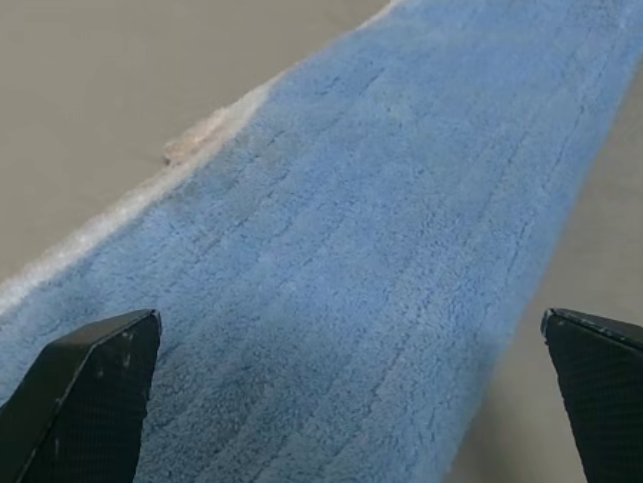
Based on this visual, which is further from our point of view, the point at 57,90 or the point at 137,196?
the point at 57,90

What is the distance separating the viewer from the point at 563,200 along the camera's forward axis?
0.149 meters

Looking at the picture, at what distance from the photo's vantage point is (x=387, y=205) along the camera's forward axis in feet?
0.453

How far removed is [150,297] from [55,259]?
26 millimetres

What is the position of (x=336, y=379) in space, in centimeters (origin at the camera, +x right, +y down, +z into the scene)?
(0.3, 2.6, 10.7)

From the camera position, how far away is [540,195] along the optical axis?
0.479ft

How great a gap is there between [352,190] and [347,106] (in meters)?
0.035

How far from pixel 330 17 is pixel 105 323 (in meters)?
0.188

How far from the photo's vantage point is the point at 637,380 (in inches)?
3.01

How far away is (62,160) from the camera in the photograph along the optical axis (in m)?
0.170

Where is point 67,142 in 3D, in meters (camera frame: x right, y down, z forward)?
(-0.079, -0.031, 0.176)

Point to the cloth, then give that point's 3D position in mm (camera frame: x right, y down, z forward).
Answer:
[386,225], at (15, -4, 134)

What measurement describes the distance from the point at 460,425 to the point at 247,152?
8.4cm

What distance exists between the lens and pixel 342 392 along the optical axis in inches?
4.14

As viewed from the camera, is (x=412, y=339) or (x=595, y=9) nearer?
(x=412, y=339)

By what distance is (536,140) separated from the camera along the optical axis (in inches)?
6.23

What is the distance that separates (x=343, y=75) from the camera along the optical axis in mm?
173

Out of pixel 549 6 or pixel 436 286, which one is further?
pixel 549 6
